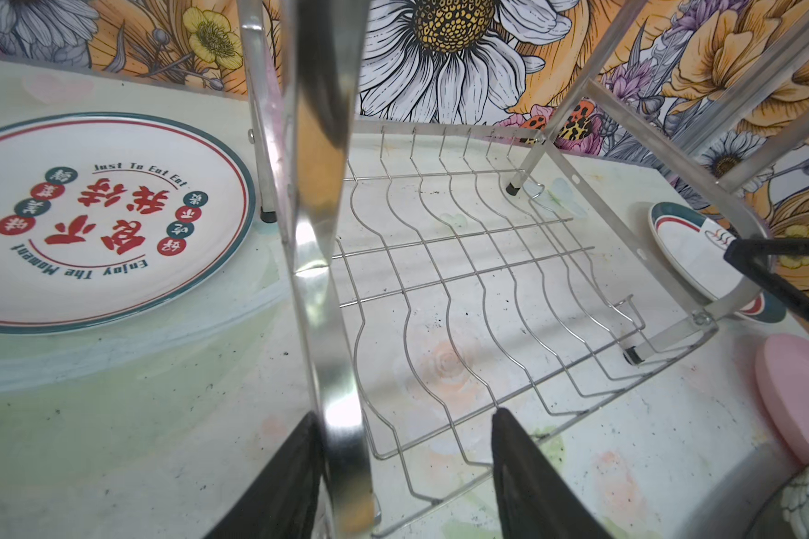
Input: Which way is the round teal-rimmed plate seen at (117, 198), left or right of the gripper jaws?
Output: left
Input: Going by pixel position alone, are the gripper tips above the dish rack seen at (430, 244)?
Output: no
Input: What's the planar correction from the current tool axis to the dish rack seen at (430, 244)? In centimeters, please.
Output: 2.0 to the right, 4.8 down
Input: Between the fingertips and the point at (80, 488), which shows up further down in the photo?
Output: the point at (80, 488)
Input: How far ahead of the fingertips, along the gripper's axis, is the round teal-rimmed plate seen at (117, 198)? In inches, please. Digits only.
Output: 7.1
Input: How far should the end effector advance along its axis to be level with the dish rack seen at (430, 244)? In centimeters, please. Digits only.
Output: 22.7
